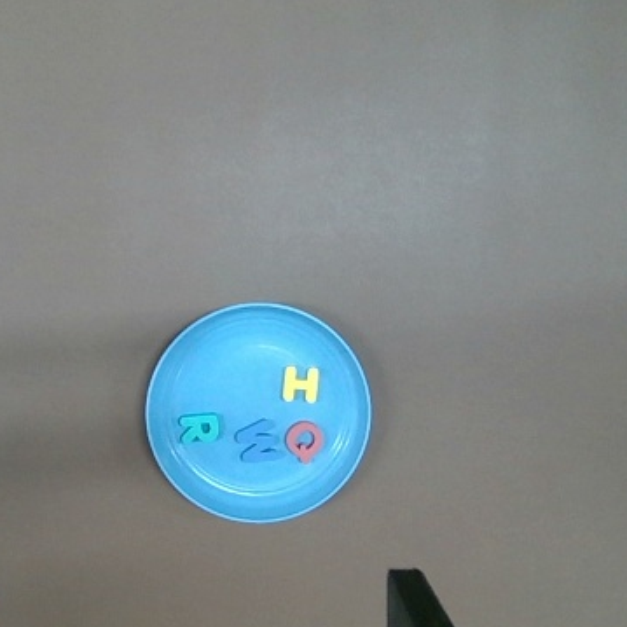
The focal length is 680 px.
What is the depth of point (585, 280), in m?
0.599
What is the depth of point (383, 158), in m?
0.588
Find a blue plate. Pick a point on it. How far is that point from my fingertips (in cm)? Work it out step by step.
Where the fingertips would meet: at (189, 580), depth ~ 16.4 cm
Blue plate: at (259, 393), depth ~ 61.0 cm
Forward = object depth - fingertip depth = 61.0 - 16.4 = 44.6 cm
Right of the fingertips ~ 3.3 cm
Down from the fingertips ~ -0.6 cm
Straight-line distance = sqrt(forward**2 + right**2 + down**2) = sqrt(44.6**2 + 3.3**2 + (-0.6)**2) = 44.7 cm
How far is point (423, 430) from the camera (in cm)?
61.7
